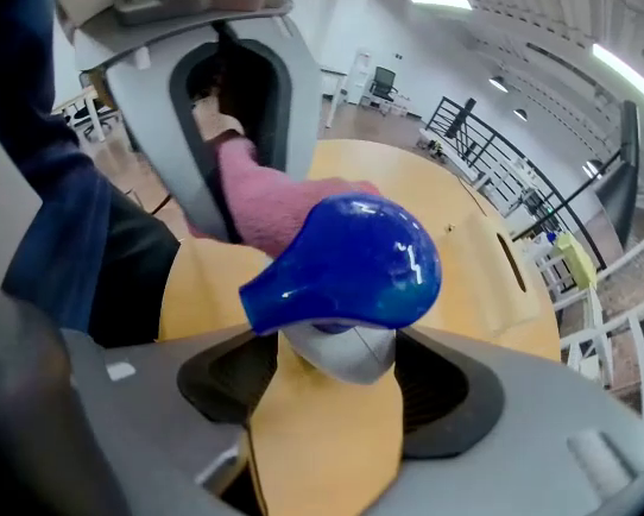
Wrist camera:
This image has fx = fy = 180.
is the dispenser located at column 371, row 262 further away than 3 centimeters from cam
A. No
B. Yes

B

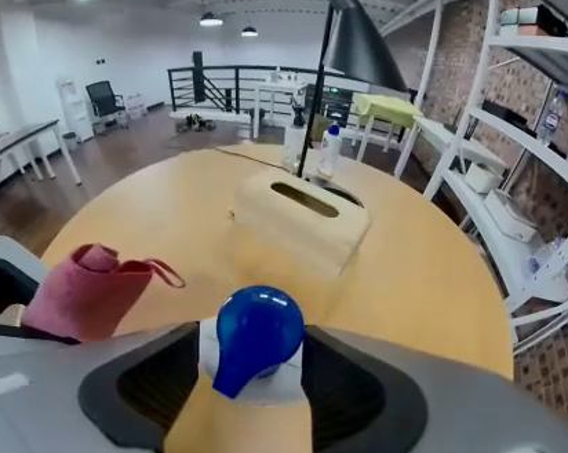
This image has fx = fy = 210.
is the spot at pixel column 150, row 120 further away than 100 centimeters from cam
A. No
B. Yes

B

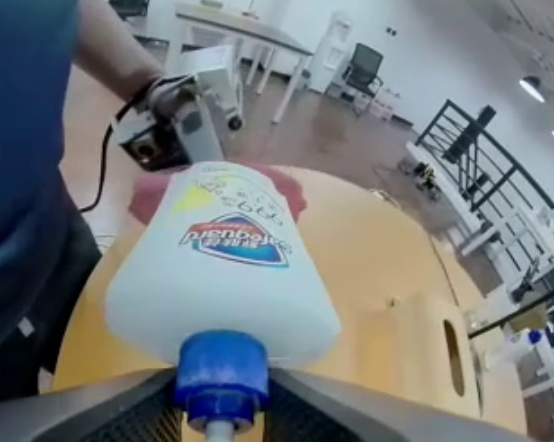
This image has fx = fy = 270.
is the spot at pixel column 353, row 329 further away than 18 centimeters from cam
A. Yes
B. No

A

